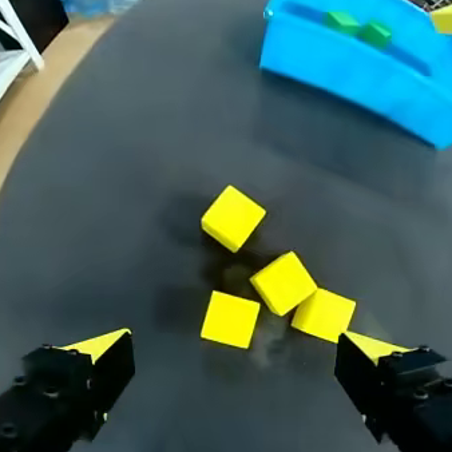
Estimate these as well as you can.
How wide is the yellow cube @ 234,215, so I know how far to open the claw? A rough figure will do.
Answer: 3 centimeters.
